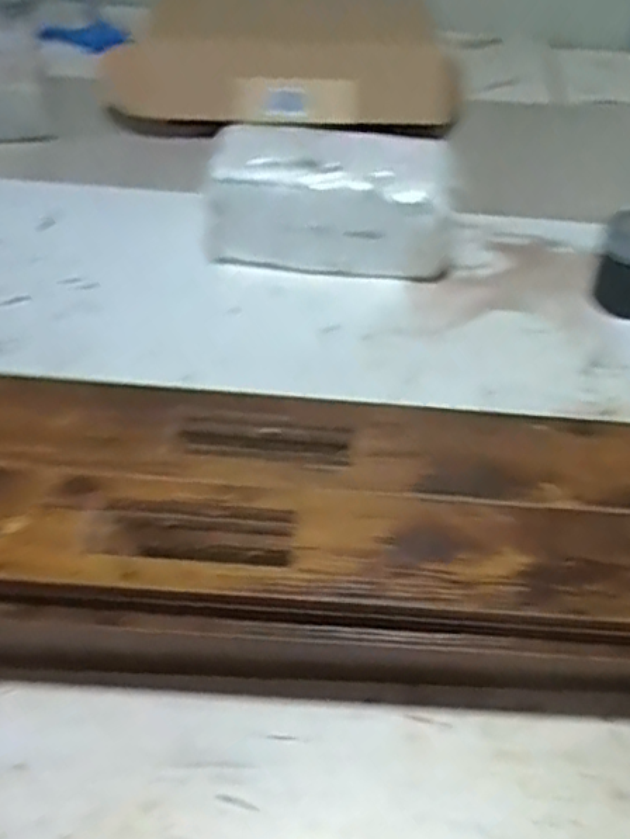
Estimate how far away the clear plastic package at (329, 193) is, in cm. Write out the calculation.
Endpoints: (206, 193), (452, 212)
Real size ~ 25.0 cm
Size in pixels = sqrt((452 - 206)**2 + (212 - 193)**2) = 247 px
Focal length ~ 800 px
Distance from the camera = focal length * real size / size in pixels = 800 * 25.0 / 247 = 81.0 cm
